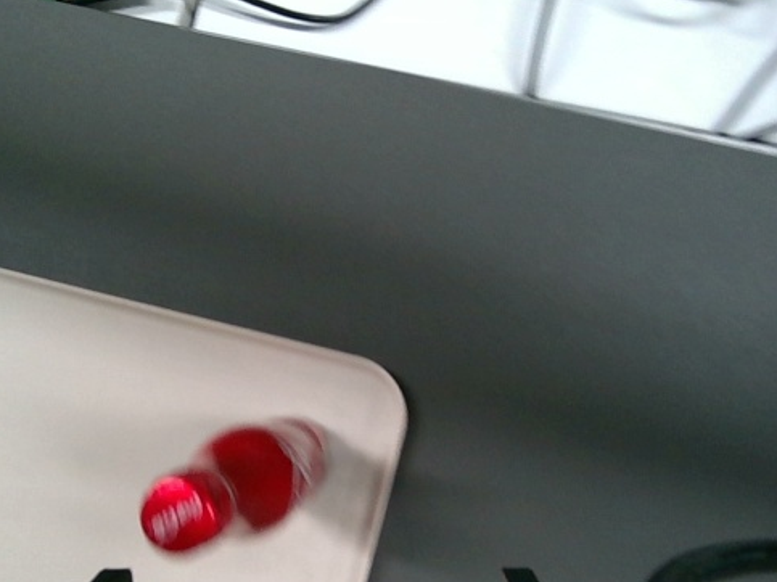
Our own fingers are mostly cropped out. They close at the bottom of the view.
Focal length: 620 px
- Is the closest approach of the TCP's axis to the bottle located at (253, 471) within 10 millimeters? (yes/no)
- no
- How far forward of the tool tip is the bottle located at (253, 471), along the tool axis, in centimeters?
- ~10 centimeters
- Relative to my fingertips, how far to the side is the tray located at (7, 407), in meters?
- left: 0.22 meters
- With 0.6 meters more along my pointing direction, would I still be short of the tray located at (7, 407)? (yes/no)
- no
